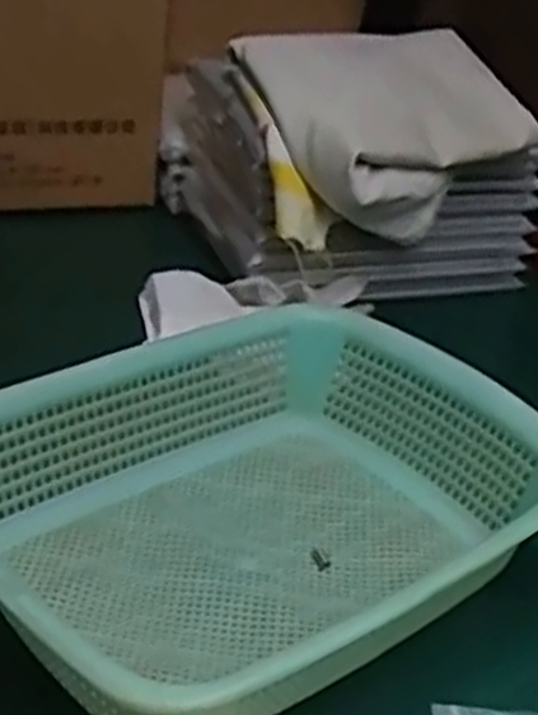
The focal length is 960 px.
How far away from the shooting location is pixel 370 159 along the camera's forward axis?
26.69 inches

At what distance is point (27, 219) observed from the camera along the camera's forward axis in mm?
881

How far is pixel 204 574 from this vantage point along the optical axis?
1.604ft

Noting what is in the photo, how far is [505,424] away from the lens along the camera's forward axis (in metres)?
0.526

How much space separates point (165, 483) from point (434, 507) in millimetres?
157

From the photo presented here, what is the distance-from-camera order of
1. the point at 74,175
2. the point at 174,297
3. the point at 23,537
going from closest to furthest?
the point at 23,537 → the point at 174,297 → the point at 74,175

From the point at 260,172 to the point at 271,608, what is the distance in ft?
1.135

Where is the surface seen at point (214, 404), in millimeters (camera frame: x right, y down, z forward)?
(-33, 29, 575)

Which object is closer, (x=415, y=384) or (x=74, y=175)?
(x=415, y=384)

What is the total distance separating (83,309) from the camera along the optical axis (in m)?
0.934

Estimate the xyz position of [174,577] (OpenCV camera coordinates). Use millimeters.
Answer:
(-49, 114, 484)

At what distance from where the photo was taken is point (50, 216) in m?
0.891

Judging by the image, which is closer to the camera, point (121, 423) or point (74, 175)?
point (121, 423)

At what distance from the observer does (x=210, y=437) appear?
579 millimetres

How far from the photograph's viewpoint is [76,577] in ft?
1.557

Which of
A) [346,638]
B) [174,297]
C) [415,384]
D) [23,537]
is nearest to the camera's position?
[346,638]

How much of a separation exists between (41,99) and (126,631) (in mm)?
697

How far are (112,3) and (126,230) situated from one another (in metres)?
0.205

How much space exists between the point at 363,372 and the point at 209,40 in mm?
535

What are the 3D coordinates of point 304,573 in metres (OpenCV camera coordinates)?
(0.019, 0.115, 0.501)

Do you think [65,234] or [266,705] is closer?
[266,705]

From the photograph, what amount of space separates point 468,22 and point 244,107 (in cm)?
44.9

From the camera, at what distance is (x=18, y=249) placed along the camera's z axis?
890 millimetres
